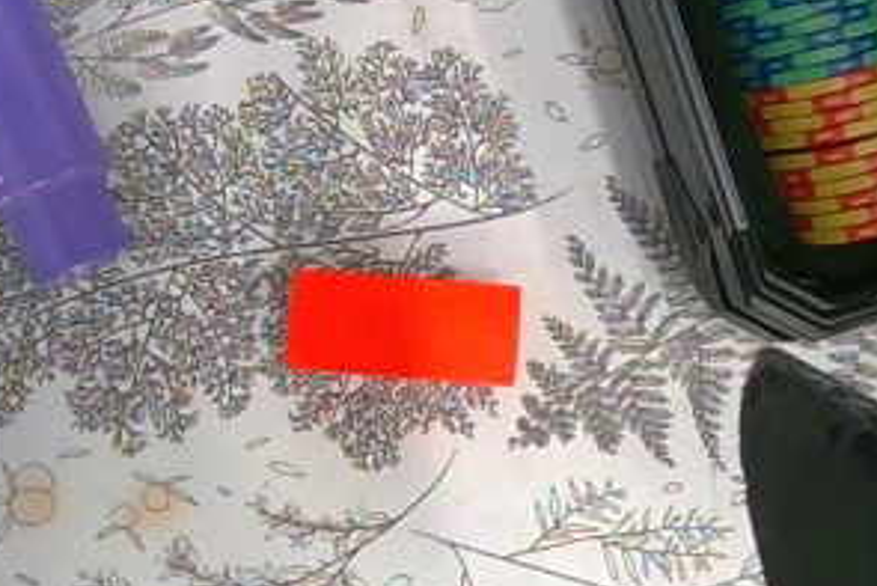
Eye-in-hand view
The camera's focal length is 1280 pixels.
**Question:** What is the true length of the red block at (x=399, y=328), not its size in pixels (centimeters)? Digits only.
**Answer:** 5.3

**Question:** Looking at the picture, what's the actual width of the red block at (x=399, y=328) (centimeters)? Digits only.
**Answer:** 2.3

